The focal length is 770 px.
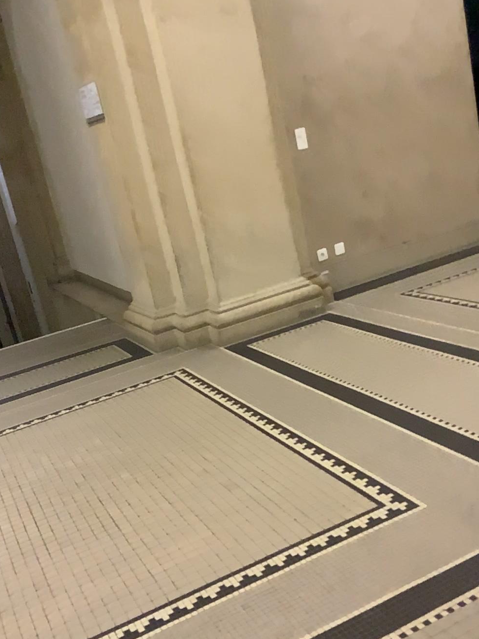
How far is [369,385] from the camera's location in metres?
3.80

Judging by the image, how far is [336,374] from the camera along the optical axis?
405cm

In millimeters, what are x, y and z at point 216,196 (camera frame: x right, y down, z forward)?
(-148, -800, 5005)

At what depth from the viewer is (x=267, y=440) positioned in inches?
136

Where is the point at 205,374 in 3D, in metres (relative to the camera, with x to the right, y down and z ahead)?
(-0.20, 0.32, 4.53)

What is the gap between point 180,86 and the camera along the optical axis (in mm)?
4921

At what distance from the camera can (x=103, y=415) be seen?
4262 mm

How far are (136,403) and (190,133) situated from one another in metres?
1.80

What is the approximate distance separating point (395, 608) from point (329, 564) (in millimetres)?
313

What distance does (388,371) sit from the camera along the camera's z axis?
3.94 metres

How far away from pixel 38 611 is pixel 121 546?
15.7 inches

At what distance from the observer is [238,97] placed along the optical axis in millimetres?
4891

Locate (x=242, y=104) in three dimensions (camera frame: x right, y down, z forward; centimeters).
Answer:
(2, -136, 489)

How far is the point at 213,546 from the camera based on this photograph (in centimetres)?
268

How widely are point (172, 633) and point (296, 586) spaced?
0.40 m

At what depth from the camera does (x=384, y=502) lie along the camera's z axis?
2718mm
